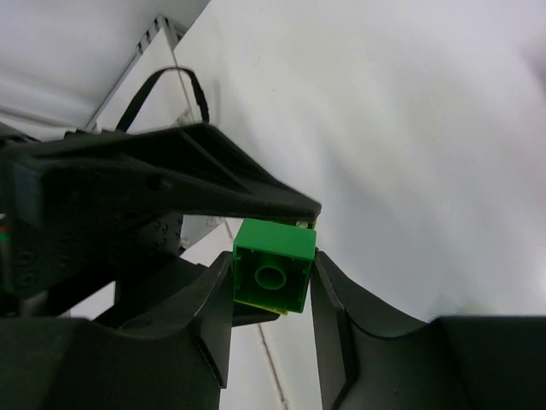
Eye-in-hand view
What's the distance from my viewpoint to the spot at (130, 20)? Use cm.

I'd estimate 62.1 centimeters.

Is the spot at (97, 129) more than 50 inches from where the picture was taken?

No.

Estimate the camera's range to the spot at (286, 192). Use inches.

It's roughly 6.7 inches from the lens.

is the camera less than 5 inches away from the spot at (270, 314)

No.

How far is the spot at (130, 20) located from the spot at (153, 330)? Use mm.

Roughly 716 millimeters.

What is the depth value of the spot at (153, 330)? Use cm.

Estimated at 6.5 centimeters.

